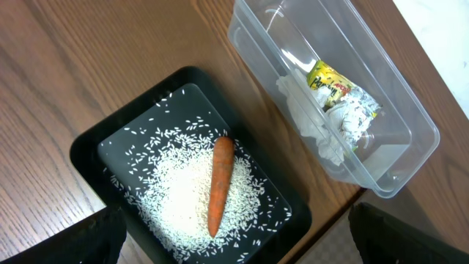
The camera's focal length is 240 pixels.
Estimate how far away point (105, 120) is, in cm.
27.8
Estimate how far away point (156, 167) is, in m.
0.313
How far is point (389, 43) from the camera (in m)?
0.442
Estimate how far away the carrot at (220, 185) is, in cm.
31.4
